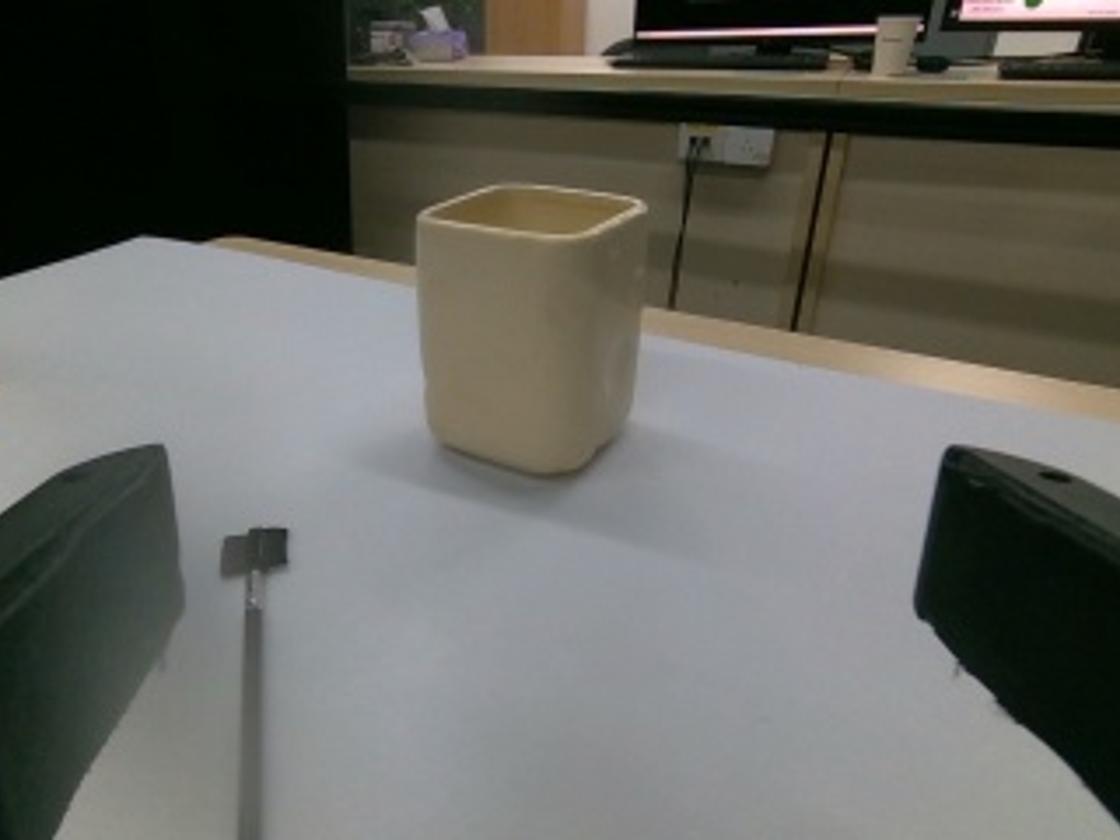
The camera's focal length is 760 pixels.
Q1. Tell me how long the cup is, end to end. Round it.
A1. 14 centimeters

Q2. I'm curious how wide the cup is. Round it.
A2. 10 centimeters

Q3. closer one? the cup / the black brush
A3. the black brush

